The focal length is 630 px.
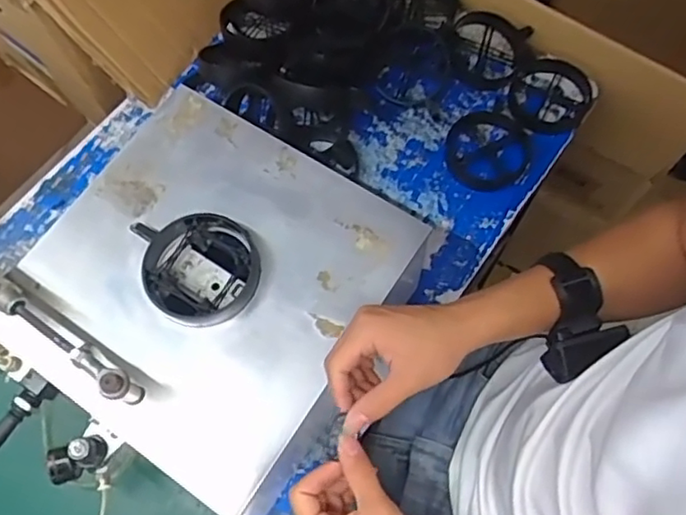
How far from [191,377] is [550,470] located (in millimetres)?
298

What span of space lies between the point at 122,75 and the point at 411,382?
556 millimetres

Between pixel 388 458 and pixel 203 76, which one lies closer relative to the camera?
pixel 388 458

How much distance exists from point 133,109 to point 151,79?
0.148ft

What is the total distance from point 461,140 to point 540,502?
18.27 inches

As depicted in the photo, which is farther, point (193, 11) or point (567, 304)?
point (193, 11)

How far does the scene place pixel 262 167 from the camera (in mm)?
601

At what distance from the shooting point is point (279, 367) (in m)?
0.534

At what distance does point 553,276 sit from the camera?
19.44 inches

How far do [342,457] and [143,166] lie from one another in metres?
0.337

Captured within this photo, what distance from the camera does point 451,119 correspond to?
81.1 centimetres

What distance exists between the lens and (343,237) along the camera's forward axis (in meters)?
0.573

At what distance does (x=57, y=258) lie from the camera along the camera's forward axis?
573 millimetres

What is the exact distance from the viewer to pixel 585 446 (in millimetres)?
439

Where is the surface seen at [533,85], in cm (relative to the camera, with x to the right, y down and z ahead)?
(25.0, -22.5, 82.1)

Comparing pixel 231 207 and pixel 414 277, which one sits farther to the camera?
pixel 414 277

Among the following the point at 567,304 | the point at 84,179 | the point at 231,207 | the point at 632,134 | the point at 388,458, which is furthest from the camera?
the point at 632,134

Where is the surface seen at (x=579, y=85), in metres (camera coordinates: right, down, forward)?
(0.311, -0.227, 0.823)

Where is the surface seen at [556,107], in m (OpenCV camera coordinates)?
(0.276, -0.194, 0.808)

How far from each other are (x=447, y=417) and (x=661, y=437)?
32.4cm

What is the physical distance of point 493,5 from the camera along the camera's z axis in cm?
84.8

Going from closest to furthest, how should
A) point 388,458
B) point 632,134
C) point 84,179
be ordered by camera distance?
1. point 388,458
2. point 84,179
3. point 632,134

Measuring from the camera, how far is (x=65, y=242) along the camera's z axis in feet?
1.897
